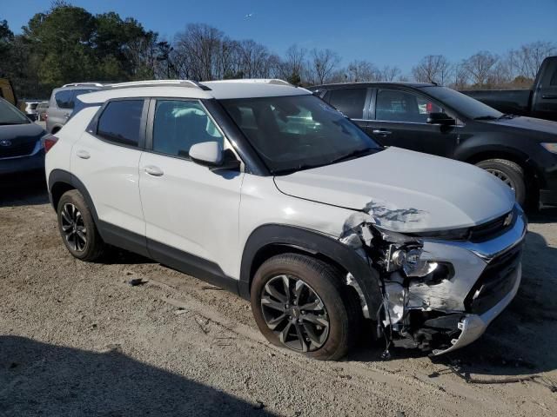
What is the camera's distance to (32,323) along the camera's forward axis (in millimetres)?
3648

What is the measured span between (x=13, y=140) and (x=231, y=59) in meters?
30.8

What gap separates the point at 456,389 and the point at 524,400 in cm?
37

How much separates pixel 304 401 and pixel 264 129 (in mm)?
1938

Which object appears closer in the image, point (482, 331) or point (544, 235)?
point (482, 331)

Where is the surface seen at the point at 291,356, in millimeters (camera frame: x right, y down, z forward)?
(91, 998, 3123)

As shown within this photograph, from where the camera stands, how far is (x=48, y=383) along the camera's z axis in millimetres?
2889

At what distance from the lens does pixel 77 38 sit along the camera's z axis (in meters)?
51.0

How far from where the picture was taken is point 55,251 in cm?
523

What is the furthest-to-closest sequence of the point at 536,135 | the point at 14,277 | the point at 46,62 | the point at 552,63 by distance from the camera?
the point at 46,62, the point at 552,63, the point at 536,135, the point at 14,277

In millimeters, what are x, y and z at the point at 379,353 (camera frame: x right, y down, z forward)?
(683, 984, 3152)

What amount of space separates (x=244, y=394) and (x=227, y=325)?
84cm

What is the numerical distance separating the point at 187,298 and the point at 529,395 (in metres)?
2.61

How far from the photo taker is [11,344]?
3.35 meters

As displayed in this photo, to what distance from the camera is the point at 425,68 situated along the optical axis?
23281 mm

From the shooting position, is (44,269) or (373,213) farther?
(44,269)

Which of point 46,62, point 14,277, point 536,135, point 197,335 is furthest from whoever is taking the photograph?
point 46,62

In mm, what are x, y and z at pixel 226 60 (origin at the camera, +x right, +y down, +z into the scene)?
(-4057, -11626, 36375)

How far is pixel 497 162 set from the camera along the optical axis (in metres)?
5.95

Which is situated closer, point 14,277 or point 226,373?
point 226,373

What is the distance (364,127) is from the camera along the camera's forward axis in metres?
6.90

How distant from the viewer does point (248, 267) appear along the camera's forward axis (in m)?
3.19

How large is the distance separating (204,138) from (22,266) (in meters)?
2.72
